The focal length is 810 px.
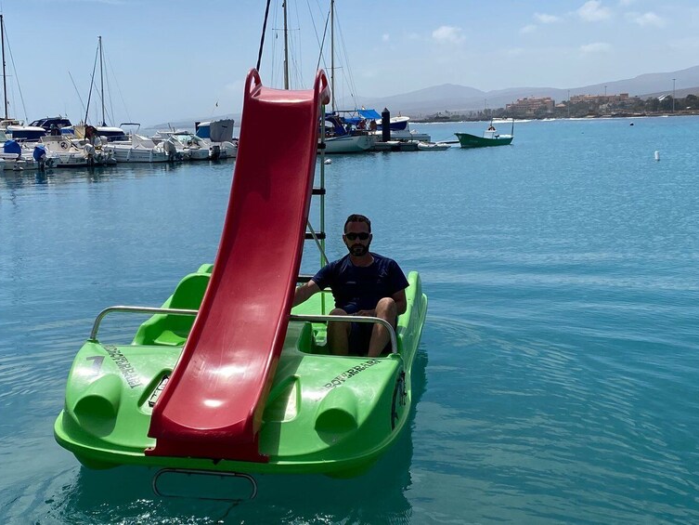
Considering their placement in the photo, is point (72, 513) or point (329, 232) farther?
point (329, 232)

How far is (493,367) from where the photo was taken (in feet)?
28.7

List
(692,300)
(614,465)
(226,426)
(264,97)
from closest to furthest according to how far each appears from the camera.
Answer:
(226,426) → (614,465) → (264,97) → (692,300)

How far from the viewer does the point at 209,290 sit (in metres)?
6.59

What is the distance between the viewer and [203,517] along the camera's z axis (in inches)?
214

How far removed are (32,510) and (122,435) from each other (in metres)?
0.91

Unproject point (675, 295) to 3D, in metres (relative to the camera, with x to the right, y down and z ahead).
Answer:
(4.78, 0.49, 11.90)

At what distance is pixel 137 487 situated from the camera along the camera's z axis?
585 centimetres

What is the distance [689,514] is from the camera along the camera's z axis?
5.57 m

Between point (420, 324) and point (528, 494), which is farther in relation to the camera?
point (420, 324)

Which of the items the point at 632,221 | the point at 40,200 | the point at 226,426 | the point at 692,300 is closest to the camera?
the point at 226,426

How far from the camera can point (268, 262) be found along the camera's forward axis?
681cm

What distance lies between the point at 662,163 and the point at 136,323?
139 feet

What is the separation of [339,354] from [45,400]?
2.98 meters

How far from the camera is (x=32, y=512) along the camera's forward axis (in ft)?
18.5

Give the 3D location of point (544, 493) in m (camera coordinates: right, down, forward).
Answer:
(1.41, 1.67, 5.88)

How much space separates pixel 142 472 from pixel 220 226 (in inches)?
708

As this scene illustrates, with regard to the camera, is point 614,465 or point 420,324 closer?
point 614,465

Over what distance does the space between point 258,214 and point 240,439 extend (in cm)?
251

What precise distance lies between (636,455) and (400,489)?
1986 millimetres

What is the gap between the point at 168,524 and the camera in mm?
5331

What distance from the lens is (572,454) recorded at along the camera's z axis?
6508 mm

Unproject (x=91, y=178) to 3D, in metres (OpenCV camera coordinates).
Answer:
(-13.85, -4.48, 43.63)
